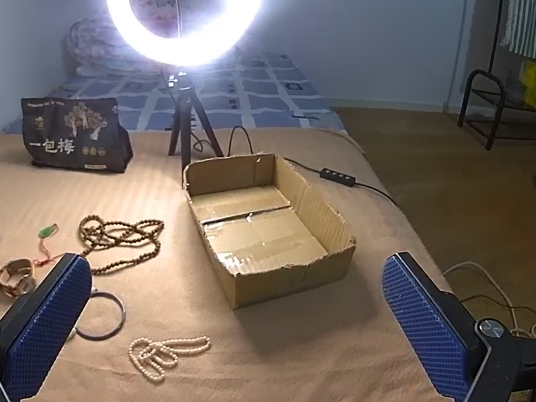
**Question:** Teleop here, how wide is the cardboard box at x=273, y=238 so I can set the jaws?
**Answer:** 7.2 inches

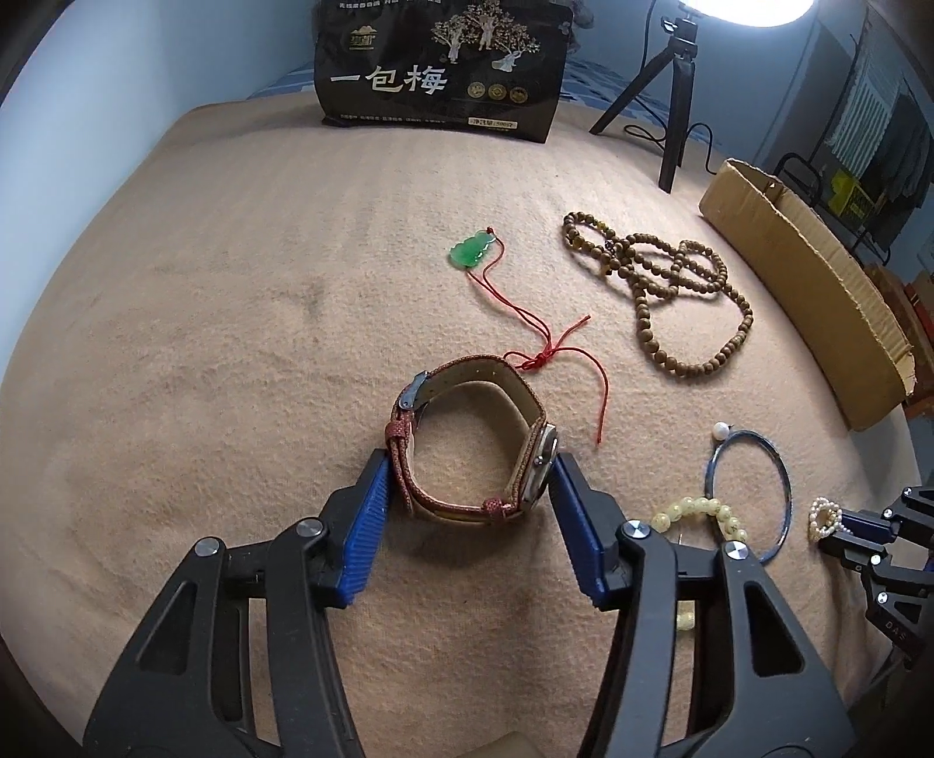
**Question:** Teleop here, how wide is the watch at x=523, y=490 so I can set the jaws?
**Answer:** 2.1 inches

